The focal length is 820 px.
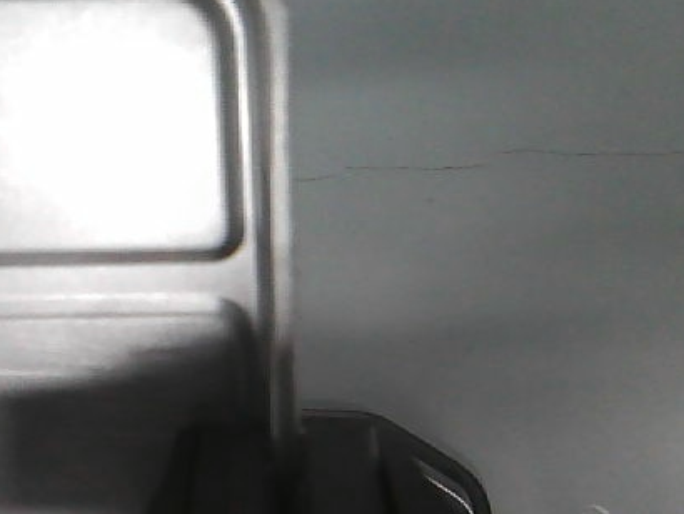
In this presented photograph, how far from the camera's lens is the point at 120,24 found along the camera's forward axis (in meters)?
0.113

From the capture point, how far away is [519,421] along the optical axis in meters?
0.943

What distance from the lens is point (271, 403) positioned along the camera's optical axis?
118 millimetres

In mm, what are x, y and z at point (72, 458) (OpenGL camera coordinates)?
(-38, -29, -114)

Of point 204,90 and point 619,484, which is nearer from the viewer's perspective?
point 204,90

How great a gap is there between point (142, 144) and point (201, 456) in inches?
1.67

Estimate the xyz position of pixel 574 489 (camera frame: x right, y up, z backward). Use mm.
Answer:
(258, -260, -945)

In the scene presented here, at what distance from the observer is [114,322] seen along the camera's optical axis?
0.110 metres

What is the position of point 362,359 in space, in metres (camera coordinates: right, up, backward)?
(0.024, -0.117, -0.942)

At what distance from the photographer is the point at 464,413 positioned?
94.4 centimetres

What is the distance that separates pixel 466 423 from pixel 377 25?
46.5cm

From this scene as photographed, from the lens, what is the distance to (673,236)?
95.6cm

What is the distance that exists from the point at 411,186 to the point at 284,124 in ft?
2.770

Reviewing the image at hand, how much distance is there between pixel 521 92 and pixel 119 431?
906 mm

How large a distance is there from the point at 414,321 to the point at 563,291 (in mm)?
168

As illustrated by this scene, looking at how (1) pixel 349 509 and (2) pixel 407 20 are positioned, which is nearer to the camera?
(1) pixel 349 509

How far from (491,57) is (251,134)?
2.929ft

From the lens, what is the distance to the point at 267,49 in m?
0.111

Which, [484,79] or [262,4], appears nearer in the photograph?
[262,4]

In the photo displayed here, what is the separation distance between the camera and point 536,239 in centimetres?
94.9

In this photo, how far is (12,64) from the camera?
112 millimetres
